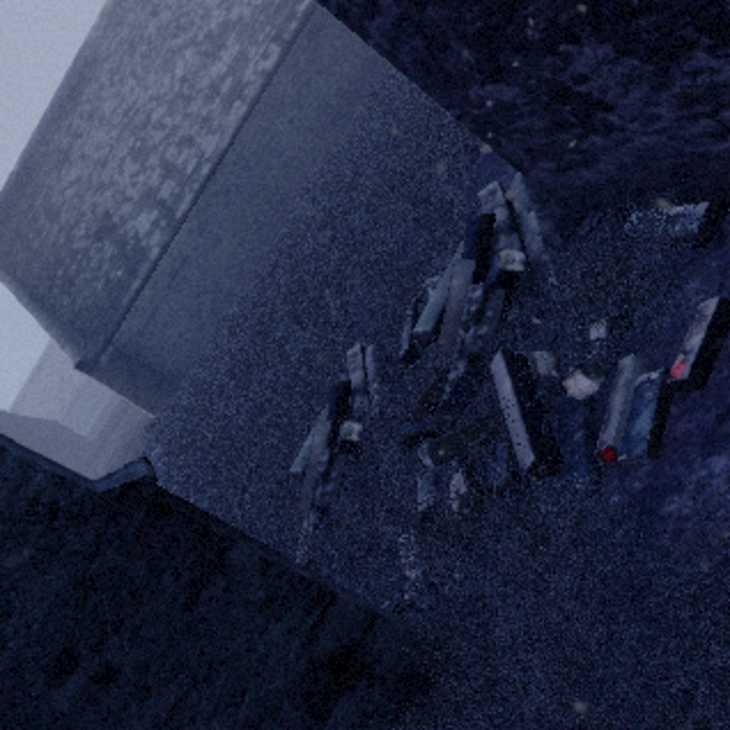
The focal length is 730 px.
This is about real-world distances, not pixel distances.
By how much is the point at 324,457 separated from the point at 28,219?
24698 millimetres

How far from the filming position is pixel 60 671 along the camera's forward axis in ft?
9.78

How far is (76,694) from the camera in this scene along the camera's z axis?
9.84 feet

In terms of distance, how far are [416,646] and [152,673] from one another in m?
1.36

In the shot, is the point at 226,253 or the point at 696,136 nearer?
the point at 696,136

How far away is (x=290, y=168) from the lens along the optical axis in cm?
2453

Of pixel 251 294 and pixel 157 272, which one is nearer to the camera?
pixel 251 294

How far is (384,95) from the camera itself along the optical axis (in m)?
19.2

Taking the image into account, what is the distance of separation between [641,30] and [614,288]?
5.16 ft

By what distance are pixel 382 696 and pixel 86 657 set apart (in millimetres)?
1509

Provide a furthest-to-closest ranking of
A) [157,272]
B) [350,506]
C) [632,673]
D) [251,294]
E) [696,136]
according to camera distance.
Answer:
1. [157,272]
2. [251,294]
3. [350,506]
4. [696,136]
5. [632,673]

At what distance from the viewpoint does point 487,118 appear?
5728mm

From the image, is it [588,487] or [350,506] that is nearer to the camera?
[588,487]

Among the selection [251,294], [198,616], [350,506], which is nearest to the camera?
[198,616]

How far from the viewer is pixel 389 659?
11.9 ft

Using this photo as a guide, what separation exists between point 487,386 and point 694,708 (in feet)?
9.57

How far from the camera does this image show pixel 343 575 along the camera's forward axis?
5.48 m

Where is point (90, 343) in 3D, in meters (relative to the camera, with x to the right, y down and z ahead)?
(-9.27, -0.66, 23.99)

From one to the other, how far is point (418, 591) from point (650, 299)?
2260 mm

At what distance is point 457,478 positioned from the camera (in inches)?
186

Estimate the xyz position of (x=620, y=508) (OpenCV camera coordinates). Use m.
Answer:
(1.21, 0.72, 3.67)

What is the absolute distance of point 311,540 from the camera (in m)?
6.17

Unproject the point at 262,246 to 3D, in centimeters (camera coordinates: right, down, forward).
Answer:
(-351, -370, 2471)
